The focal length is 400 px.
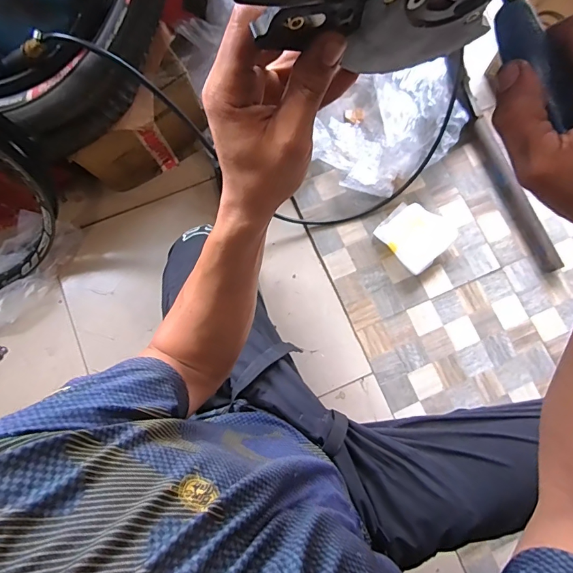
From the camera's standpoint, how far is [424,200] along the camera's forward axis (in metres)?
1.015

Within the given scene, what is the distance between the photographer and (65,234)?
931 mm

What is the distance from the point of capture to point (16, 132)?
0.702 metres

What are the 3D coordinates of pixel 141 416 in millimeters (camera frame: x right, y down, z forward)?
(-113, 101, 308)

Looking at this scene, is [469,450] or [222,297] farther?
[469,450]

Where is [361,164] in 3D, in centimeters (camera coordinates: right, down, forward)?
(18.7, -30.2, 98.4)

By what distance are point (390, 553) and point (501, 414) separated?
0.787 ft

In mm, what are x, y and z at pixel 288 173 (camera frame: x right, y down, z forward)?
(1, -74, 258)

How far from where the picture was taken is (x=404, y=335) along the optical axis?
93.6 centimetres

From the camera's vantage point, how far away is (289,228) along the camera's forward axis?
0.986m

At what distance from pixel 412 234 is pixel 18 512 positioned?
2.937 feet

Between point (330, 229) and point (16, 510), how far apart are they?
2.823 feet

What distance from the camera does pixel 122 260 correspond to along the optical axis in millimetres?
1059

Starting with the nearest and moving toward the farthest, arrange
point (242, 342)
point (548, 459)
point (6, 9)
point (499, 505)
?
1. point (548, 459)
2. point (242, 342)
3. point (499, 505)
4. point (6, 9)

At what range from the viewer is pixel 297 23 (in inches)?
7.90

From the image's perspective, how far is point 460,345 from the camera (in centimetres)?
93.6

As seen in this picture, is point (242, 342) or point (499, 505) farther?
point (499, 505)

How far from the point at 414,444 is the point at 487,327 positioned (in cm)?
51.4

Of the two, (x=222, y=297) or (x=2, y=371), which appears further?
(x=2, y=371)

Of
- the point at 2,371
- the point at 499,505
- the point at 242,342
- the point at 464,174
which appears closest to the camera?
the point at 242,342

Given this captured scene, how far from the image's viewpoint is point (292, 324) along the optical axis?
0.945 m

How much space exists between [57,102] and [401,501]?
0.824 m

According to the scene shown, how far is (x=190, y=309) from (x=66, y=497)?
18.2 centimetres
